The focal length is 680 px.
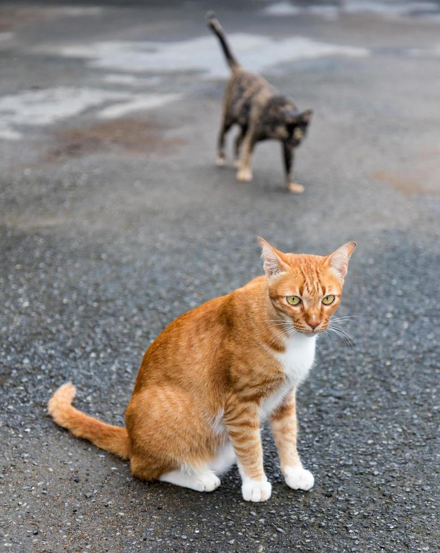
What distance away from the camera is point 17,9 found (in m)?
13.6

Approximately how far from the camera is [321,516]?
297cm

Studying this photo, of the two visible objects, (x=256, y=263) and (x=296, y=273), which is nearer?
(x=296, y=273)

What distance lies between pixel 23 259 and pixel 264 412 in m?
2.84

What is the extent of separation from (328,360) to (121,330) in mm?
1323

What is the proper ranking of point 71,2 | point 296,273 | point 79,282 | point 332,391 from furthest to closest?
point 71,2
point 79,282
point 332,391
point 296,273

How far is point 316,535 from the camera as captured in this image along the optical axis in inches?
113

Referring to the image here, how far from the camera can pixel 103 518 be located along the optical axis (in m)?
2.91

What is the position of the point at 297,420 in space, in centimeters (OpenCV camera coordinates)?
(41, 76, 359)

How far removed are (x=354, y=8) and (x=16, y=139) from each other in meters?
10.1

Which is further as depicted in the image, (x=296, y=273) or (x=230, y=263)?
(x=230, y=263)

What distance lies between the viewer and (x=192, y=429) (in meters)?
2.98

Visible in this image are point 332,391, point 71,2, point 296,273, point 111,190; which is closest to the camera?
point 296,273

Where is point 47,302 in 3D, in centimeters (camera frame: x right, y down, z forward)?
(-118, 18, 464)

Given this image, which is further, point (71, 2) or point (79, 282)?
point (71, 2)

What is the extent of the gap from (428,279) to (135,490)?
2957mm

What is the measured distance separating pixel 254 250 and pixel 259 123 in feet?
5.36

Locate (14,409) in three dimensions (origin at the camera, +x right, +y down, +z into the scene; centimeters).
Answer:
(-108, 70, 356)

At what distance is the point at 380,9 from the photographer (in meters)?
14.8

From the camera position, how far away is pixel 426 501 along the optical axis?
306 centimetres

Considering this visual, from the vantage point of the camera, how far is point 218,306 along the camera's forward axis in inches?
122

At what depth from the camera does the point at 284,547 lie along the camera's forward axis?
2803 mm

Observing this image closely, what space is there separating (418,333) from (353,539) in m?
1.87
